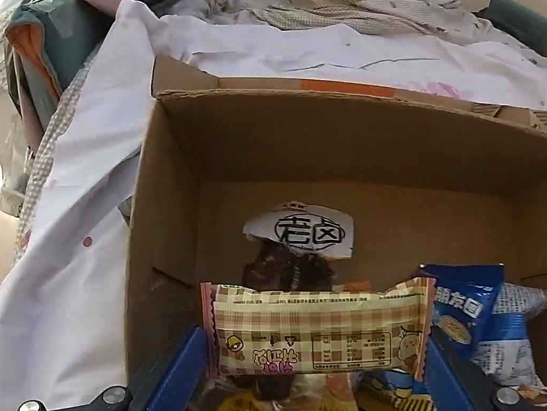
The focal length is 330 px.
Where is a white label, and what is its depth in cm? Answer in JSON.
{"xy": [302, 236], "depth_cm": 20.5}
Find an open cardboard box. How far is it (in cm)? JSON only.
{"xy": [361, 147], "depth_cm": 19.2}
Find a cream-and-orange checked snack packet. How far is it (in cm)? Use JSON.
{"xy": [319, 333], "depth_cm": 11.2}
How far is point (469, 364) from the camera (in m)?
0.086
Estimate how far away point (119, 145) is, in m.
0.309
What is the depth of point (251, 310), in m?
0.114
